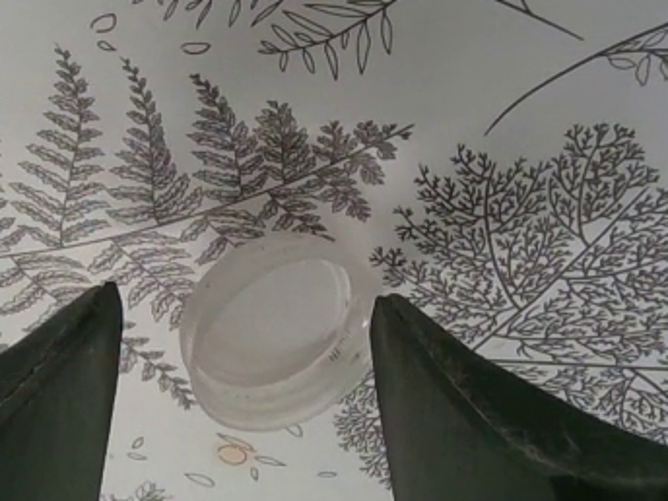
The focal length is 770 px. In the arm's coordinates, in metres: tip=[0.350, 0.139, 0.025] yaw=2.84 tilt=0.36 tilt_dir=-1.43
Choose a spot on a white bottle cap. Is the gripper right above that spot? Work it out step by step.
White bottle cap: at (278, 317)
Going straight down, the gripper lands at: (256, 266)
Offset right in the image ≈ 0.005 m
Offset up in the image ≈ -0.013 m
Image right, in the arm's axes = (cos(yaw), sin(yaw)) = (cos(2.84), sin(2.84)) = (-0.955, 0.297)
Image up, in the arm's axes = (-sin(yaw), cos(yaw)) = (-0.297, -0.955)
Move = offset right × image right + offset up × image up = 0.005 × (-0.955, 0.297) + (-0.013) × (-0.297, -0.955) = (-0.001, 0.014) m
Target = tip + move = (0.350, 0.139) + (-0.001, 0.014) = (0.349, 0.153) m
Length of the move = √((-0.001)² + 0.014²) = 0.014 m
Lined up (within 0.02 m)? 0.014 < 0.02, so yes
